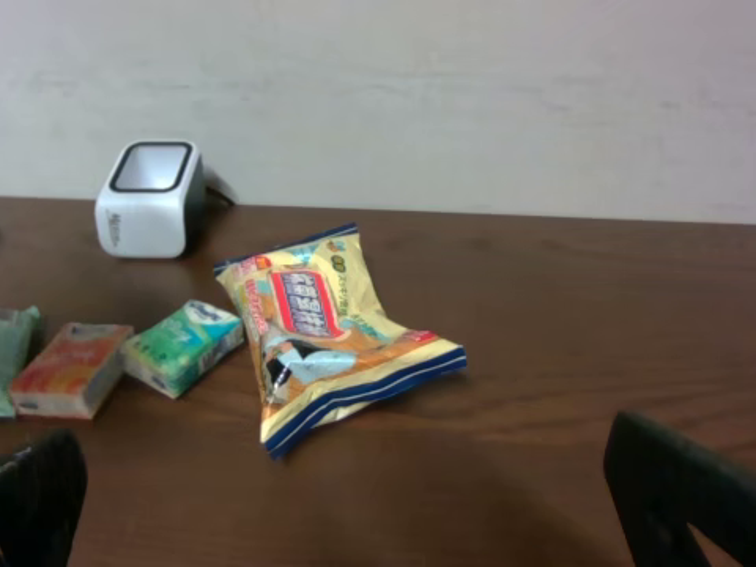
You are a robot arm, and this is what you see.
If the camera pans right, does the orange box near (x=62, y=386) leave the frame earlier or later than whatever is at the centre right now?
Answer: earlier
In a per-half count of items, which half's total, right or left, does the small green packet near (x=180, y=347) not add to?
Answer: right
